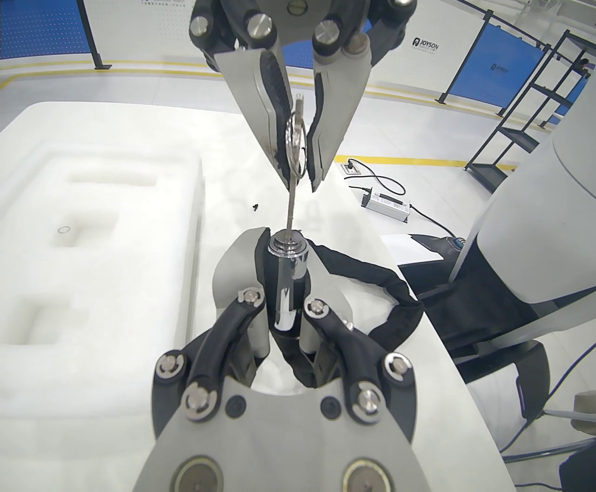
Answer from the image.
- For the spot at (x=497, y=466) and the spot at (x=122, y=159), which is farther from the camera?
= spot at (x=122, y=159)
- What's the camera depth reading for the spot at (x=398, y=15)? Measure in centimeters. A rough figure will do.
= 7
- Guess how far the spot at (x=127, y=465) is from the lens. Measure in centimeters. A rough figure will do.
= 14
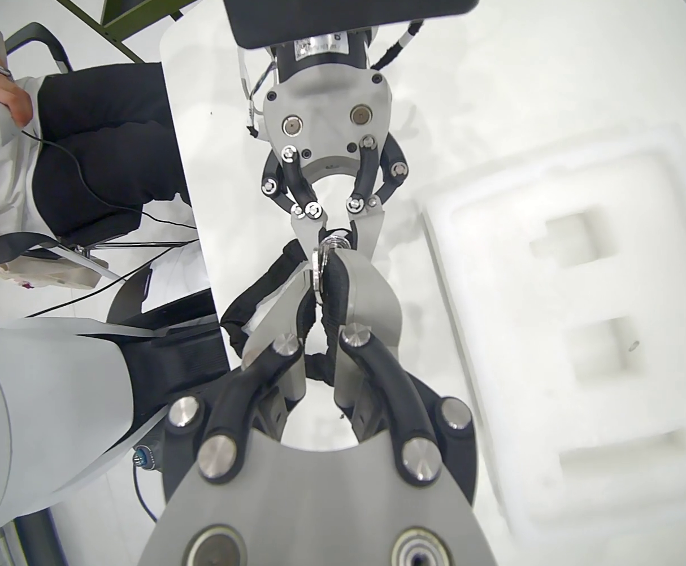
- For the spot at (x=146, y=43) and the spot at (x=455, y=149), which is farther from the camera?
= spot at (x=146, y=43)
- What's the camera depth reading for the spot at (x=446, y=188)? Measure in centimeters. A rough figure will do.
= 27
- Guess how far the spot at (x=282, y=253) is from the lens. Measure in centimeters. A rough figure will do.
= 32
